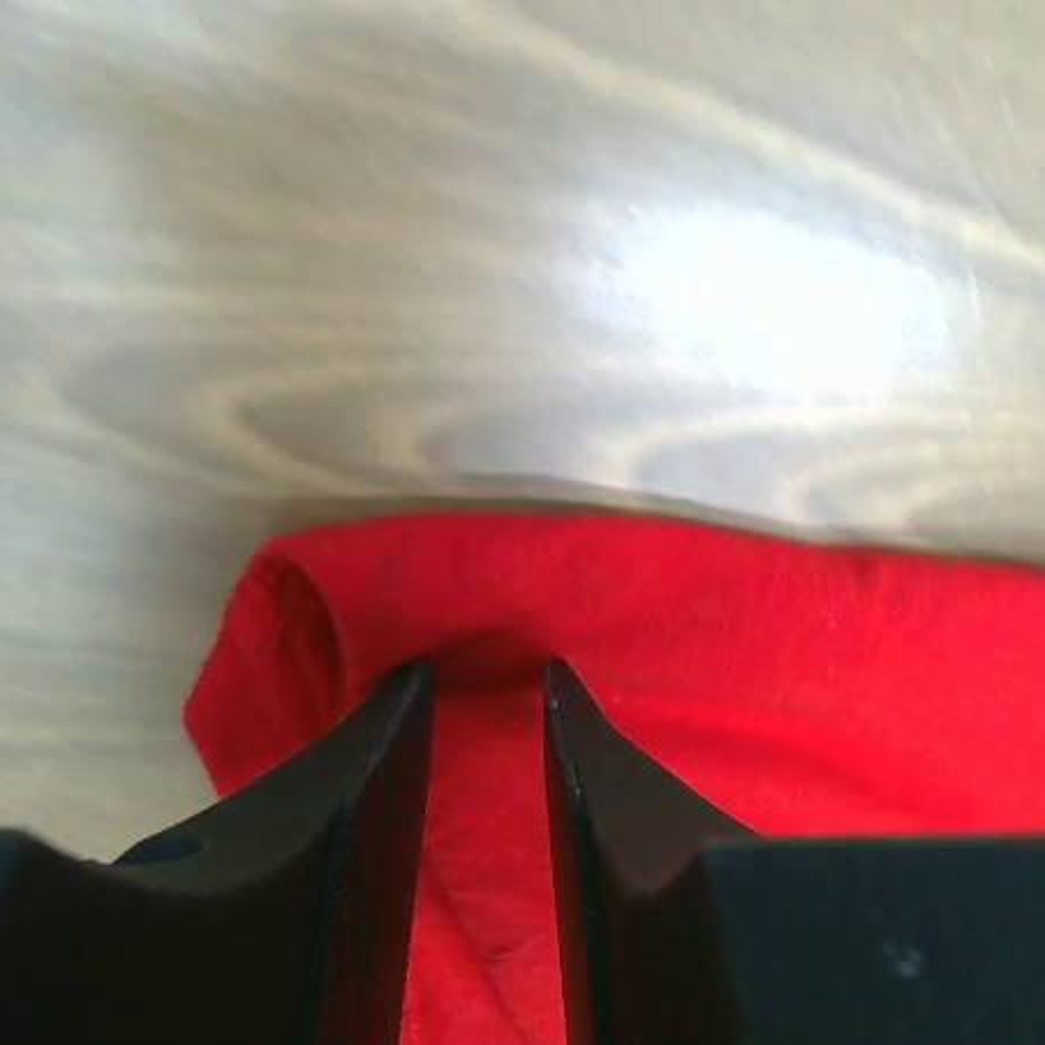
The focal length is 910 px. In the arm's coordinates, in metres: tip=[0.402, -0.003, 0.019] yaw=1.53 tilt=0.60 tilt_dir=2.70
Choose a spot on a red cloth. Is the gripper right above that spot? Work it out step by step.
Red cloth: pixel (884, 673)
Where the gripper would land: (481, 661)
Error right in the image: about 0.079 m
Error up in the image: about -0.012 m
Image right, in the arm's axes = (cos(yaw), sin(yaw)) = (cos(1.53), sin(1.53)) = (0.041, 0.999)
Image up, in the arm's axes = (-sin(yaw), cos(yaw)) = (-0.999, 0.041)
Move = error right * image right + error up * image up = 0.079 * (0.041, 0.999) + (-0.012) * (-0.999, 0.041) = (0.015, 0.078) m
New position = tip + move = (0.402, -0.003) + (0.015, 0.078) = (0.417, 0.075) m
Distance to move = sqrt(0.015^2 + 0.078^2) = 0.079 m
Lined up (within 0.02 m)? 0.079 >= 0.02, so no
